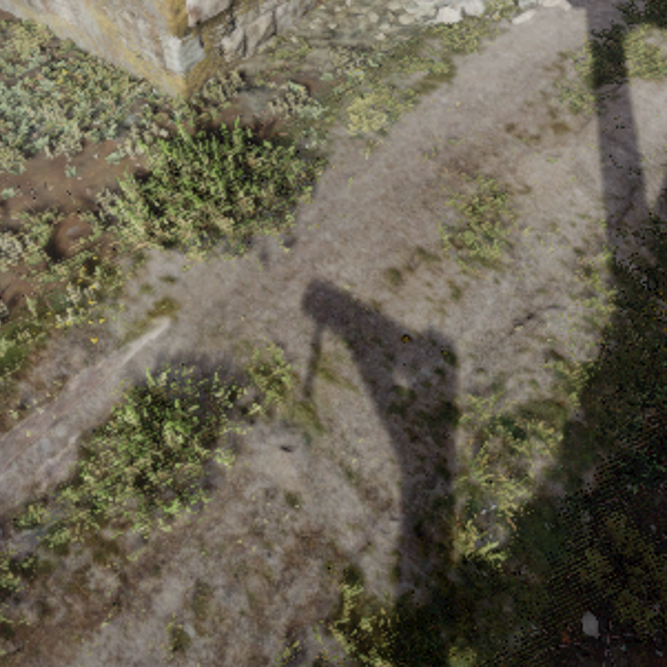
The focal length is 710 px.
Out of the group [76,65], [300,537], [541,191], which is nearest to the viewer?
[300,537]

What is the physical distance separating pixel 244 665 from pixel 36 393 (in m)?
2.83

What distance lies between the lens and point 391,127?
7918 millimetres

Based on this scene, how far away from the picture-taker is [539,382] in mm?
6206

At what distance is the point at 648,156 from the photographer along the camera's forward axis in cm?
743

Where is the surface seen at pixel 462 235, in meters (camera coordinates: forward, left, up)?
(6.95, -1.30, 1.01)

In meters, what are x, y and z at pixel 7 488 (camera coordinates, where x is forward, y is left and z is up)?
(5.98, 2.47, -1.11)

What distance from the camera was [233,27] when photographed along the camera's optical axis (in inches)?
327

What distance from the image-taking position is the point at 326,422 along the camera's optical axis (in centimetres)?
615

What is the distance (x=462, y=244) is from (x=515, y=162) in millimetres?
1328

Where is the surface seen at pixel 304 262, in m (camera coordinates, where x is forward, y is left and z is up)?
(6.98, 0.26, 0.74)

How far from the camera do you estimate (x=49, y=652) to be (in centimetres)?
541

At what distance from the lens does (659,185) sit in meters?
7.21

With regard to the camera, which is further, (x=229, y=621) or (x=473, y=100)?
(x=473, y=100)

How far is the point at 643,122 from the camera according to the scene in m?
7.71

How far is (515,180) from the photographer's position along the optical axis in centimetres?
742

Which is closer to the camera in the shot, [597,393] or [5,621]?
[5,621]

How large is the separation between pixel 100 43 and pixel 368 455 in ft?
20.5

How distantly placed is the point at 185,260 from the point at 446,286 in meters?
2.59

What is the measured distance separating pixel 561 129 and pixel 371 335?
3487mm

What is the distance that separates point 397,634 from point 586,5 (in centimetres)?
804

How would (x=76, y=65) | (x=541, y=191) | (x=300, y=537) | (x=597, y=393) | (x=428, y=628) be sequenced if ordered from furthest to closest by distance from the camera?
(x=76, y=65), (x=541, y=191), (x=597, y=393), (x=300, y=537), (x=428, y=628)

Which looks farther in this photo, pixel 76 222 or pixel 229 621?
pixel 76 222
